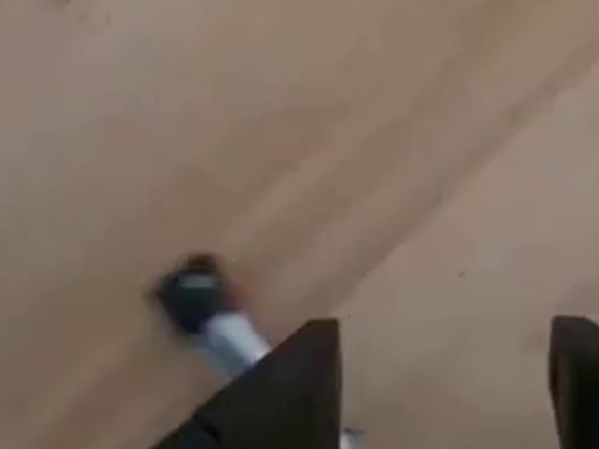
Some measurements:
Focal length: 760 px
Give me the range from the camera to point [125, 149].

Approximately 15.9 cm.

please estimate depth for point [17, 85]

Approximately 16.2 cm.

Camera distance of point [440, 191]?

Approximately 15.6 cm.

Work out how far point [158, 302] is from the camera's viewpoint.

Approximately 15.2 cm.

What's the distance from my viewpoint to point [560, 62]?

Approximately 16.2 cm.

camera to point [48, 365] distance pls

Approximately 15.0 cm.

